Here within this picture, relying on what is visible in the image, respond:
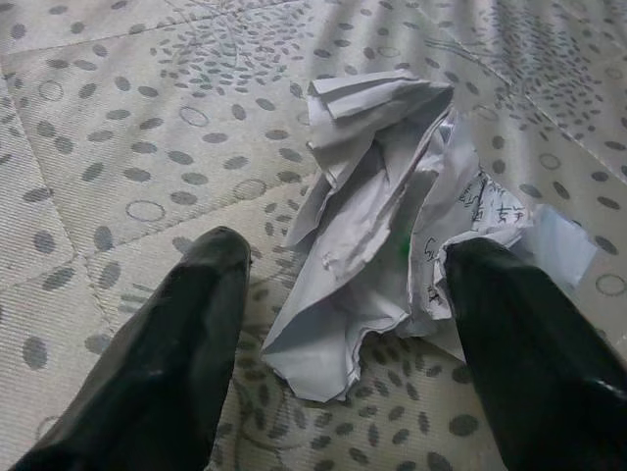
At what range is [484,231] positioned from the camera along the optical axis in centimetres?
10.9

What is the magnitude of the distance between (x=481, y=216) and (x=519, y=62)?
112mm

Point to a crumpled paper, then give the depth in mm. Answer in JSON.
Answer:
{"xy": [377, 207], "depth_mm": 102}

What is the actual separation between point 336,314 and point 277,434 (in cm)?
3.1

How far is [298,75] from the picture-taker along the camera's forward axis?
0.155m

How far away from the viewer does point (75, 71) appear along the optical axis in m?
0.140

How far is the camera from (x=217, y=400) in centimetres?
8.1

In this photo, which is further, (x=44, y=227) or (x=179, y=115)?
(x=179, y=115)

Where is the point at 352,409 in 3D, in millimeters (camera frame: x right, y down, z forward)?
(9, 41, 94)

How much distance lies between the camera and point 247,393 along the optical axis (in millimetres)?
92

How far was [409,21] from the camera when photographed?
7.33 inches

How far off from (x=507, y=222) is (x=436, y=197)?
0.022 metres

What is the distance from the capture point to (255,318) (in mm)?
102

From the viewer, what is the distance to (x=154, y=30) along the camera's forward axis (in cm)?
15.7

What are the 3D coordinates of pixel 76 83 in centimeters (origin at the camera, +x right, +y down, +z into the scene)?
(-8.1, -5.1, 13.6)

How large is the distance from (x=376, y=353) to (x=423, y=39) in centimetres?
14.5

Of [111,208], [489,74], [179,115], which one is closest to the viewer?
[111,208]

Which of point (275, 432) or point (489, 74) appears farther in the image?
point (489, 74)
